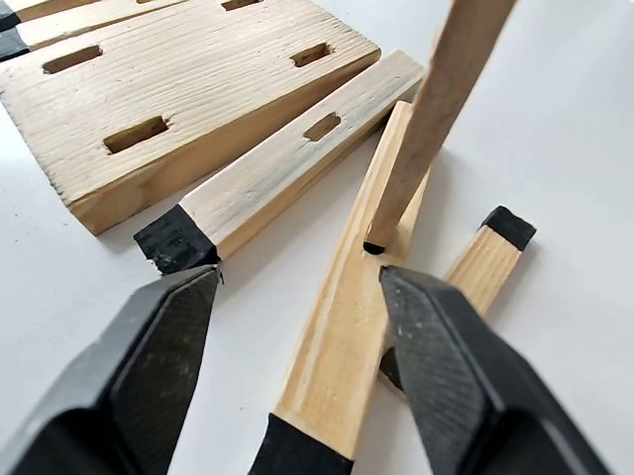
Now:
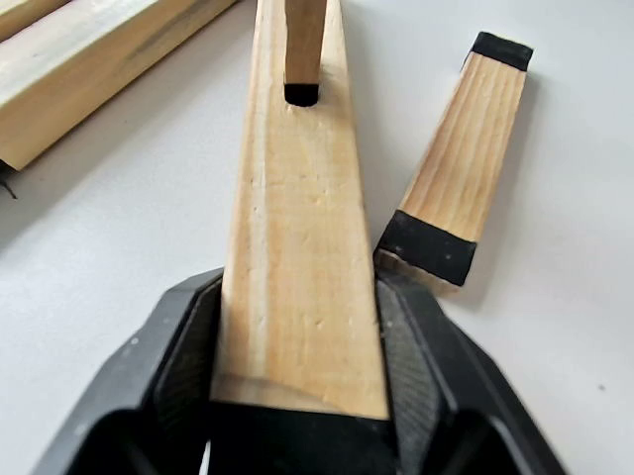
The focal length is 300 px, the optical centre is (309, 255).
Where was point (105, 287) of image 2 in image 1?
[231, 332]
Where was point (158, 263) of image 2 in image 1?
[262, 324]
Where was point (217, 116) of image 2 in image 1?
[312, 226]
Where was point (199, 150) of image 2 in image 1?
[297, 250]
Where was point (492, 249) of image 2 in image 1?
hidden
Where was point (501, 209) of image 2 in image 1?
hidden
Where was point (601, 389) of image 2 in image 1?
out of view
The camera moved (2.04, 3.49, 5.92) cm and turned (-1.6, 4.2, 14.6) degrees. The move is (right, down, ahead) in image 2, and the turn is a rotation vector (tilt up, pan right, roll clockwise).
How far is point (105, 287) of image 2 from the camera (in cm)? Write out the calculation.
Same point in image 1: (231, 332)
Lens distortion: small
Without the rotation = (231, 332) rotated by (1.6, -4.2, -14.6) degrees = (229, 345)
Disparity in x = 229 - 105 = 124 px
Pixels from centre = 229 - 309 = -80 px
Depth = (focal length · move right - pixels from centre · move ahead) / disparity = (300 · 2.04 - (-80) · 5.92) / 124 = (612 - (-473.6)) / 124 = 1085.6 / 124 = 8.8 cm
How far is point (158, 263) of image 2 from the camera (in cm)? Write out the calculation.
Same point in image 1: (262, 324)
Lens distortion: small
Without the rotation = (262, 324) rotated by (1.6, -4.2, -14.6) degrees = (258, 329)
Disparity in x = 258 - 158 = 100 px
Pixels from centre = 258 - 309 = -51 px
Depth = (focal length · move right - pixels from centre · move ahead) / disparity = (300 · 2.04 - (-51) · 5.92) / 100 = (612 - (-301.92)) / 100 = 913.92 / 100 = 9.1 cm
